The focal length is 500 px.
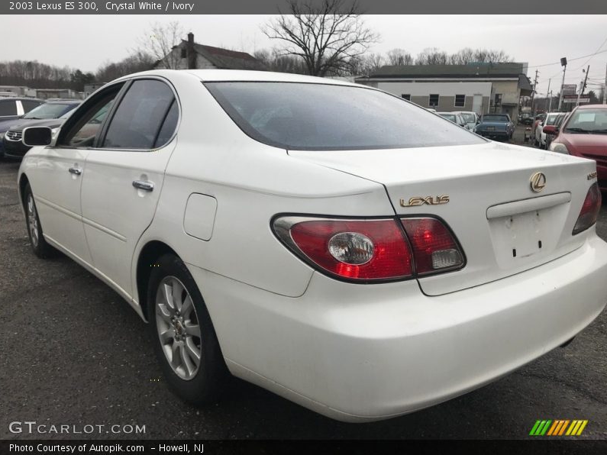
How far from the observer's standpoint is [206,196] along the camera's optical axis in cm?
203

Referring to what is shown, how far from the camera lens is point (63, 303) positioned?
12.0 ft

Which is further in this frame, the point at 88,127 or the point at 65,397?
the point at 88,127

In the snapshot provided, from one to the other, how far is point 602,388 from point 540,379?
0.29 m

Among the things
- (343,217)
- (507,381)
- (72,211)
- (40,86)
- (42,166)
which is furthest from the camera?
(40,86)

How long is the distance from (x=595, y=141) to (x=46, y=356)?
7827 millimetres

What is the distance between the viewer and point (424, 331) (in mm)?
1581

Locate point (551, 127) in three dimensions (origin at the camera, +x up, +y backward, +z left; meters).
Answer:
(1.96, -9.70, -4.84)

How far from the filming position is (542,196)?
6.58 ft

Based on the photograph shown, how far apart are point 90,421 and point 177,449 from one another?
477 mm

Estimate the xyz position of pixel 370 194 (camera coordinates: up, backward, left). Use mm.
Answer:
(107, -1605, -217)

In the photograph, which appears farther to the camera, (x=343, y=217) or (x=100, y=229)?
(x=100, y=229)

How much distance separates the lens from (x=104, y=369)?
2.74 m

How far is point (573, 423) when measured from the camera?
231 cm

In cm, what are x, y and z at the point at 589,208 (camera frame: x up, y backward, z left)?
(9, -233, -134)

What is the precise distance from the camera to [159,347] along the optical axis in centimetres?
256

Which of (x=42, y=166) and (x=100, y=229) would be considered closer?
(x=100, y=229)

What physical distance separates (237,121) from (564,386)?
2.16 meters

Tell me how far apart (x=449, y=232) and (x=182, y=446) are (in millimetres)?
1445

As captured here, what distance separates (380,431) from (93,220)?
2.05 meters

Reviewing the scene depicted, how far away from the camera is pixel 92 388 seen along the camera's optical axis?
255cm

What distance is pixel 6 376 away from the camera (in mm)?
2660

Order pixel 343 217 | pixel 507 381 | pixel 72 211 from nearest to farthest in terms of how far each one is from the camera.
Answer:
pixel 343 217 → pixel 507 381 → pixel 72 211
